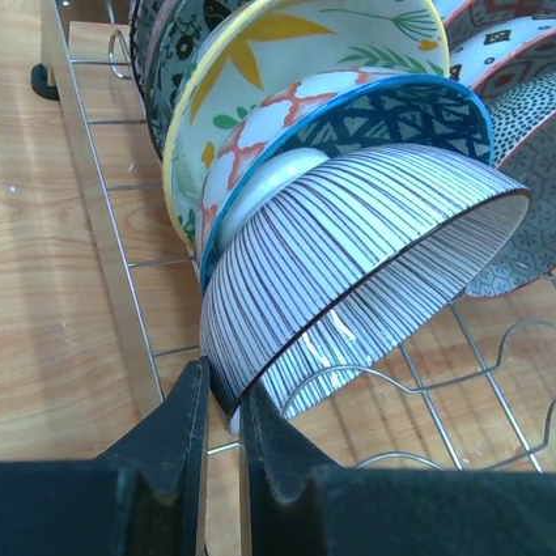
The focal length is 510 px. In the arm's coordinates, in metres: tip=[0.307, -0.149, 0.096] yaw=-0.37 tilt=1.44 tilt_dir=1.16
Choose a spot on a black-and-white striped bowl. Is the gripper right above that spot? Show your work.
Black-and-white striped bowl: at (360, 249)
Going straight down, the gripper lands at: (227, 382)
Offset right in the image ≈ 0.016 m
Offset up in the image ≈ 0.015 m
Image right, in the arm's axes = (cos(yaw), sin(yaw)) = (cos(-0.37), sin(-0.37)) = (0.932, -0.362)
Image up, in the arm's axes = (-sin(yaw), cos(yaw)) = (0.362, 0.932)
Move = offset right × image right + offset up × image up = 0.016 × (0.932, -0.362) + 0.015 × (0.362, 0.932) = (0.020, 0.008) m
New position = tip + move = (0.307, -0.149) + (0.020, 0.008) = (0.327, -0.141) m
Length of the move = √(0.020² + 0.008²) = 0.022 m
Lined up (within 0.02 m)? 0.022 ≥ 0.02, so no
